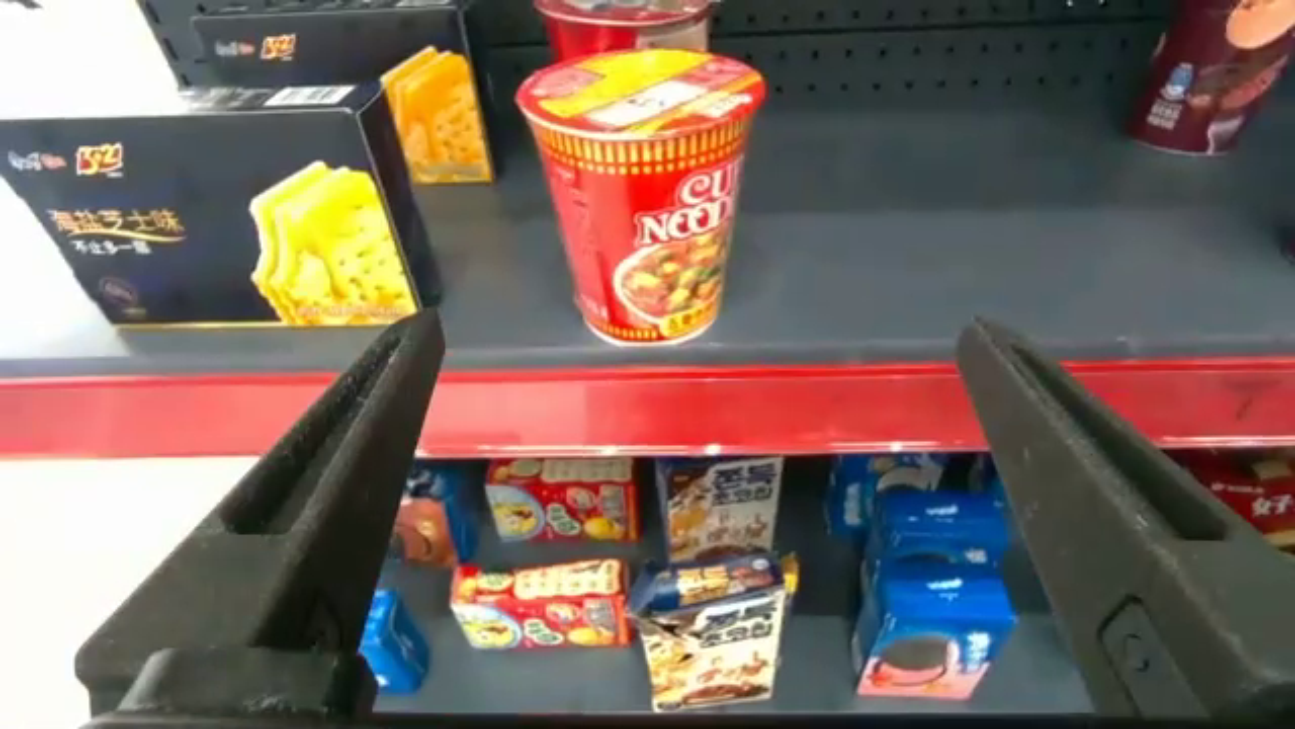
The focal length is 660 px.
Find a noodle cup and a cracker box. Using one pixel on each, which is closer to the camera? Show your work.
Noodle cup: pixel (646, 193), depth ≈ 22.5 cm
Cracker box: pixel (223, 203), depth ≈ 25.8 cm
Compare the depths: 22.5 < 25.8
Closer to the camera: noodle cup
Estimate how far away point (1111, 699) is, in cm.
8.0
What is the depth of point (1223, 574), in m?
0.07
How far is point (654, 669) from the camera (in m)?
0.49
